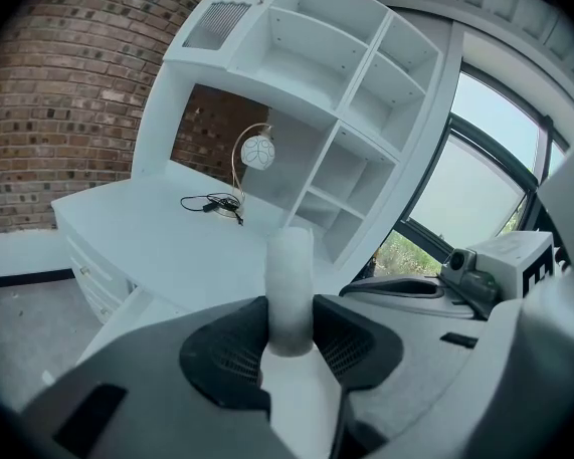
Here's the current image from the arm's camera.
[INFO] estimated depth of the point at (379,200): 53.1 centimeters
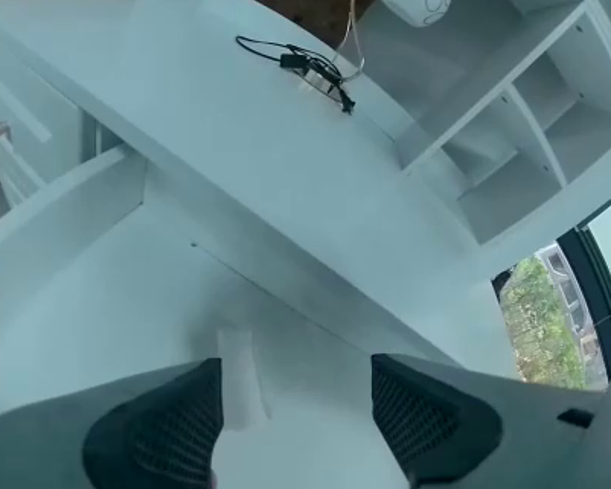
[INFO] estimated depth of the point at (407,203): 31.5 centimeters
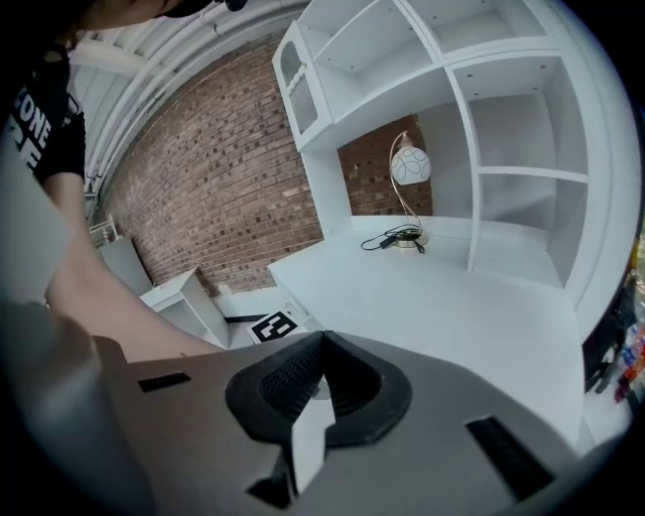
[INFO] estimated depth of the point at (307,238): 117.2 centimeters
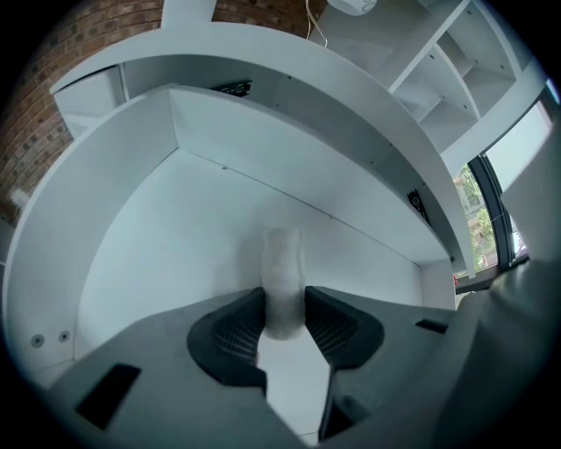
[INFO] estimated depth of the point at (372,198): 12.8 centimeters
